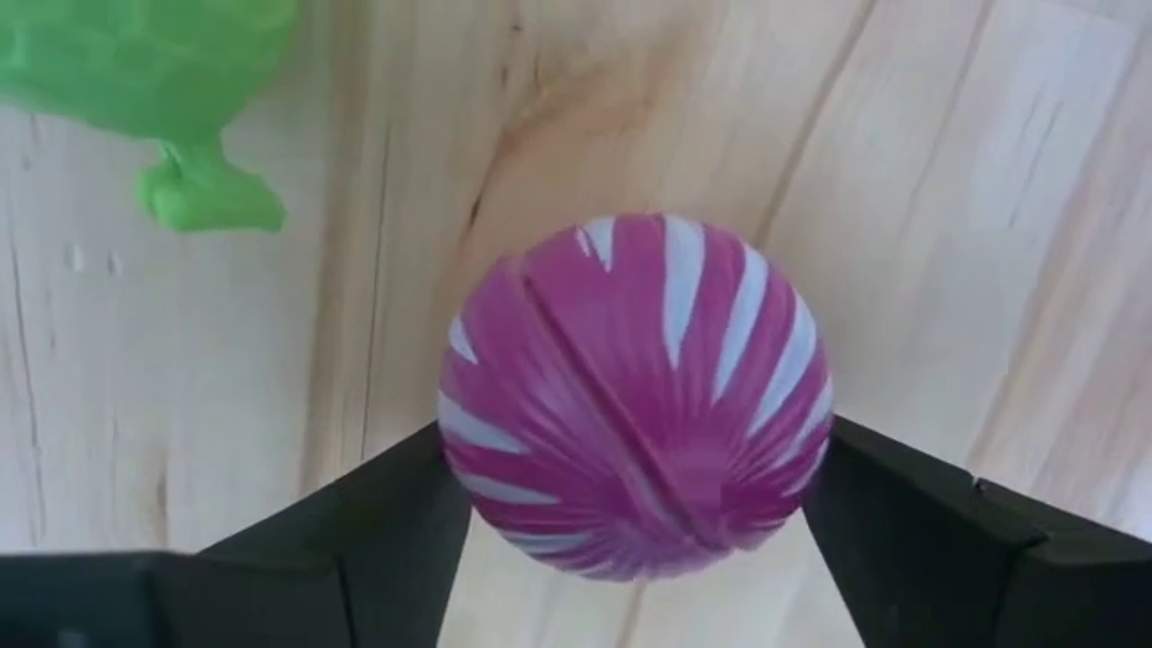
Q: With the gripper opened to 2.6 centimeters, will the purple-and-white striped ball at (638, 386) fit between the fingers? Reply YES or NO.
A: NO
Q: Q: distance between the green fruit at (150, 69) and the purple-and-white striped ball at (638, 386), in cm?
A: It's about 6 centimeters.
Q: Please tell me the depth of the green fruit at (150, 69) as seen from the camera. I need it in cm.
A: Roughly 6 centimeters.
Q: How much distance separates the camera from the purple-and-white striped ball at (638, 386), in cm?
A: It's roughly 7 centimeters from the lens.
